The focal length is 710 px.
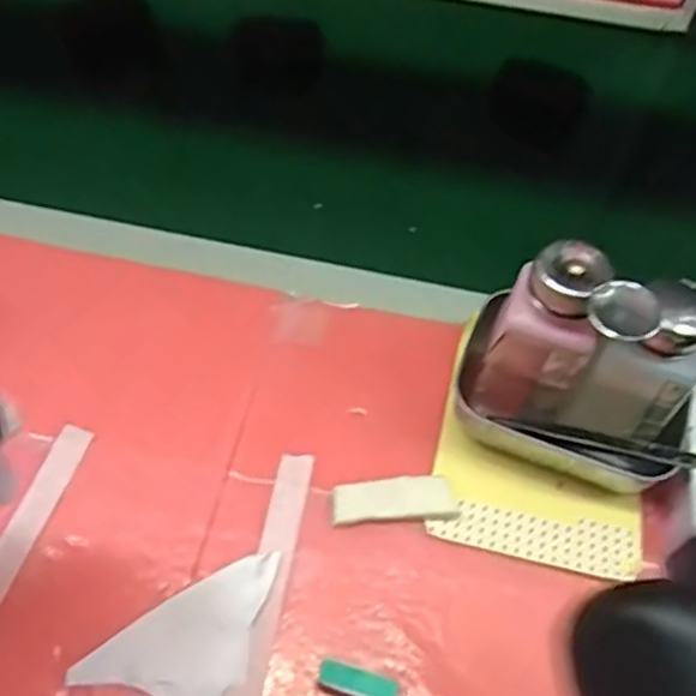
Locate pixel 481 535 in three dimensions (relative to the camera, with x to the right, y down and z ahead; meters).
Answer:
(0.078, 0.109, 0.414)

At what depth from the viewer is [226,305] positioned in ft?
1.663

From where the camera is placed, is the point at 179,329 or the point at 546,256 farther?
the point at 179,329

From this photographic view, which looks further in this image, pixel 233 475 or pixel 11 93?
pixel 11 93

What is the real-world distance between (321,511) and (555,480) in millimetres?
143

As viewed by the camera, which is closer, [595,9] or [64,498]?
[64,498]

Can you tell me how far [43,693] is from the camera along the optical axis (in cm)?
36.0

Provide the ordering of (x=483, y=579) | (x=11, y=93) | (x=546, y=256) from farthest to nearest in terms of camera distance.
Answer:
(x=11, y=93) → (x=483, y=579) → (x=546, y=256)

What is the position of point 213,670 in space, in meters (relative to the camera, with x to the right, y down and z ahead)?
(-0.070, 0.166, 0.368)

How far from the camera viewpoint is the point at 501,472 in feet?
1.446

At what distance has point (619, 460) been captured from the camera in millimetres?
405

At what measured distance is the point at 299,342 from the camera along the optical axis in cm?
48.8

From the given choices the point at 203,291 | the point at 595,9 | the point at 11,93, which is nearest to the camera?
the point at 203,291

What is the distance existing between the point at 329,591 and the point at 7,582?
177 mm

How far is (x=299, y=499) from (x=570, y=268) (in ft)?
0.663

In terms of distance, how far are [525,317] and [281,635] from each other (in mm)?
213

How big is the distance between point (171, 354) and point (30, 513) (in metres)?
0.131

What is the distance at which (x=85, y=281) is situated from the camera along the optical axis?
0.519 meters

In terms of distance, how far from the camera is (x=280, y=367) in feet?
1.569

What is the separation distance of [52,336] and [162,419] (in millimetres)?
106

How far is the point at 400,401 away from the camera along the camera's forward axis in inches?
18.24

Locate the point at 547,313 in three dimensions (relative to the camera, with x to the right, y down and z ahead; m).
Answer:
(0.105, -0.018, 0.377)

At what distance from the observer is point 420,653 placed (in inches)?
14.98
